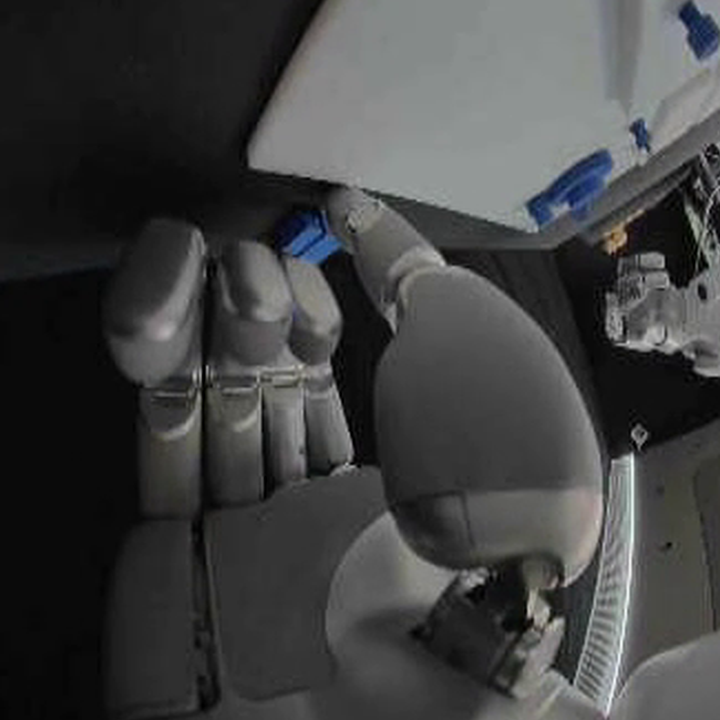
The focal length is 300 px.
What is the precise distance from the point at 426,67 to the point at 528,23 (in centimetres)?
3.7

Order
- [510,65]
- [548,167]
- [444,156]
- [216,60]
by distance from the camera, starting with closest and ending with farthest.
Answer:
1. [216,60]
2. [510,65]
3. [444,156]
4. [548,167]

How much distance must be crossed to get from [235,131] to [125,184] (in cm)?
4.1

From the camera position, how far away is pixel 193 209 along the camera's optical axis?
0.10 metres

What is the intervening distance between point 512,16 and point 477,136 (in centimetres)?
5.3

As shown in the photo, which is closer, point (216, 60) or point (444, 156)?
point (216, 60)

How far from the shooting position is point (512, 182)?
6.55 inches

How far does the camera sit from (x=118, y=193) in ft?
0.24

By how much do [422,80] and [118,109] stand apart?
0.09 m

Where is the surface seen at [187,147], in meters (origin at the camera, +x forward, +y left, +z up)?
(0.073, 0.054, 0.051)

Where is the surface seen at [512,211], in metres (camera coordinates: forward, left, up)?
(0.220, -0.131, 0.096)

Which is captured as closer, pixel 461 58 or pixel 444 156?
pixel 461 58

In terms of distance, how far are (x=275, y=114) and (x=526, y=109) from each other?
106 millimetres

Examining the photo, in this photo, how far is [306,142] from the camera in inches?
3.30

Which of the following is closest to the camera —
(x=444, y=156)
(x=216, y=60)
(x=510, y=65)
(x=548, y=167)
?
(x=216, y=60)

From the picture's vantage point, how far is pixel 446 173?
13.2 cm

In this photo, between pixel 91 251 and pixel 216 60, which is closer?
pixel 216 60

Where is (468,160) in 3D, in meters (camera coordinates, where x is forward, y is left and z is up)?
(0.126, -0.054, 0.076)

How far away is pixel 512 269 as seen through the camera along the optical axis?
1.45 m

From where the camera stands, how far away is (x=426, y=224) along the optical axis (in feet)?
0.67

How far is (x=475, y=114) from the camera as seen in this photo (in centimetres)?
9.5

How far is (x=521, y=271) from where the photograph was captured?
61.38 inches

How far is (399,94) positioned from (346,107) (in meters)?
0.02
